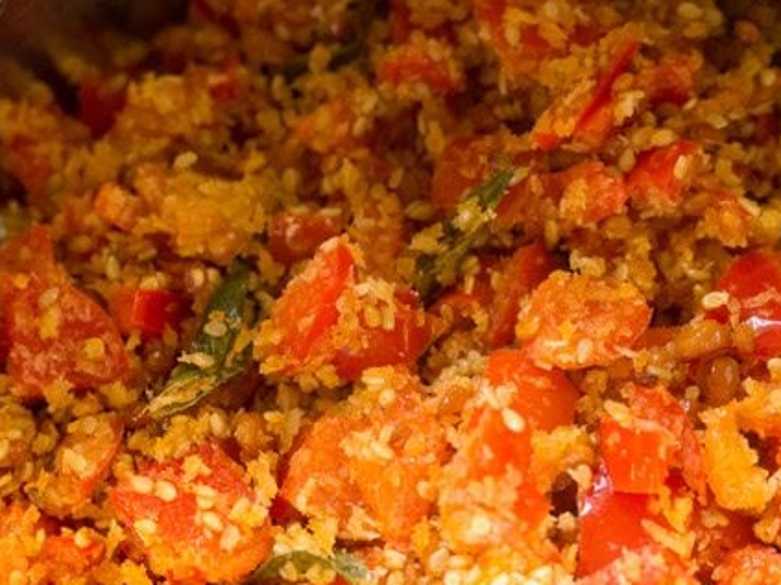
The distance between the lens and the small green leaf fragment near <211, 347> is 25.4 centimeters.
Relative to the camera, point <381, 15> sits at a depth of 27.3 centimeters.
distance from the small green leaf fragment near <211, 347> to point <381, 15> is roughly 4.6 centimeters
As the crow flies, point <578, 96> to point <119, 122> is 5.2 centimeters.
